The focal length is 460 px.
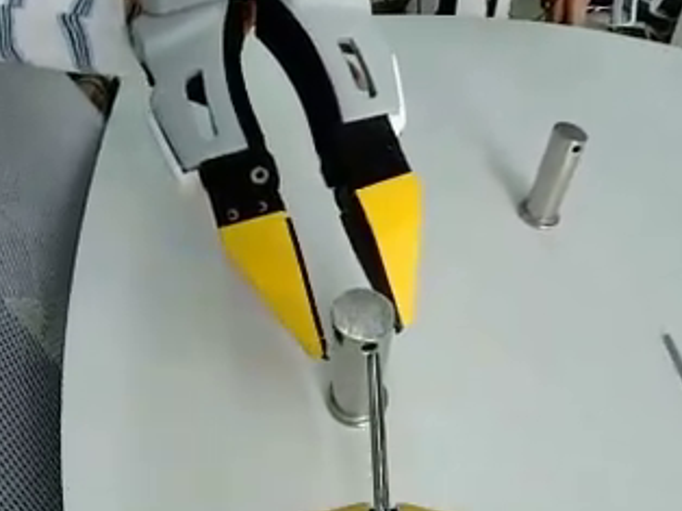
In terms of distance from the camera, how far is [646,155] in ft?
1.077

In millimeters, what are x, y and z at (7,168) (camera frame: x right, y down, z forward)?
(-225, -65, 248)

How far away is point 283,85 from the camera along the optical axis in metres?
0.369

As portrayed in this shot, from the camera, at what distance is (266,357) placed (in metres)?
0.200

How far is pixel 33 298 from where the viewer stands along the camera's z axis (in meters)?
0.234

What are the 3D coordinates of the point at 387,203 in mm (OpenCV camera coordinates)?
(14, -16, 143)

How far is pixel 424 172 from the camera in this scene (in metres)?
0.289

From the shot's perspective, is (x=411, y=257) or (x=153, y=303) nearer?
(x=411, y=257)

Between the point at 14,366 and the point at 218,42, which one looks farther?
the point at 14,366

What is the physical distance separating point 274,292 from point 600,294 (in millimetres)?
186

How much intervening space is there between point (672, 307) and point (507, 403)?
0.436 feet

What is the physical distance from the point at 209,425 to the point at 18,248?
17.8cm

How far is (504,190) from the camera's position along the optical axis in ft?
0.923

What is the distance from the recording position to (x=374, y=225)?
0.142 m

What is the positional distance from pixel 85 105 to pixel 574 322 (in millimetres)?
396

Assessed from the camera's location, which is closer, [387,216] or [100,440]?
[387,216]

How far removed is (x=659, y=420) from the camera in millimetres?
173

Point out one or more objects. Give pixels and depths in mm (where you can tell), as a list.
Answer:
- cotter pin (379, 451)
- held metal pin (361, 355): 139 mm
